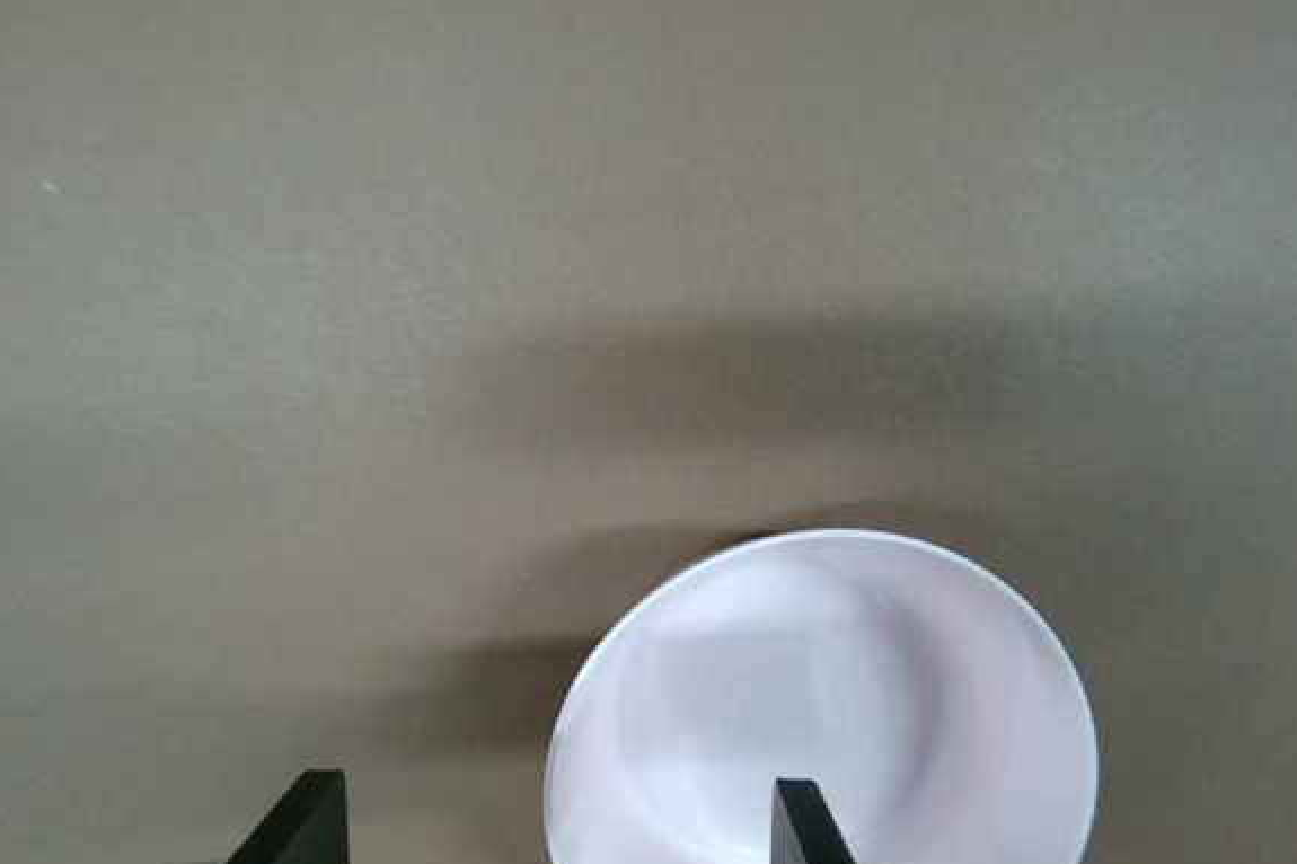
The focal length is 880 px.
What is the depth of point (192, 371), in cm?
20.9
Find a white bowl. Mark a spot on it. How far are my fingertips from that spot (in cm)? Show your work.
Where the fingertips would meet: pixel (558, 841), depth ≈ 16.4 cm
White bowl: pixel (869, 664), depth ≈ 21.9 cm
Forward = object depth - fingertip depth = 21.9 - 16.4 = 5.5 cm
Right of the fingertips ≈ 7.4 cm
Down from the fingertips ≈ -2.4 cm
Distance = √(forward² + right² + down²) = √(5.5² + 7.4² + (-2.4)²) = 9.5 cm
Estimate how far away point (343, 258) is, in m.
0.205
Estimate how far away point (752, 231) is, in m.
0.207
